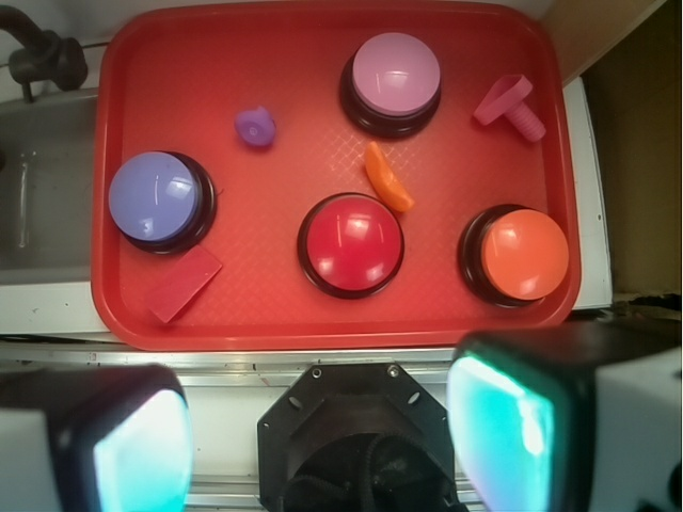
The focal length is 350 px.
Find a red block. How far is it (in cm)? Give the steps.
Location: (183, 284)
Edges: (153, 315), (211, 253)
Span in pixels = √((211 − 153)² + (315 − 253)²) = 85 px
Real span ≈ 6.9 cm
Distance = focal length × real span ÷ span in pixels = 350 × 6.9 ÷ 85 = 28.4 cm
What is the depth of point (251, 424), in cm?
28.5
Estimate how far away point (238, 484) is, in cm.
28.0
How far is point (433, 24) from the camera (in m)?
0.31
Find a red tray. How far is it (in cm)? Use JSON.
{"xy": [321, 31], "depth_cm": 31.2}
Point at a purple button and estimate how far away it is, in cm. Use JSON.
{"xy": [159, 198], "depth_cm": 26.7}
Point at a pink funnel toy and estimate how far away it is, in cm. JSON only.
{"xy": [508, 104], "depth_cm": 27.5}
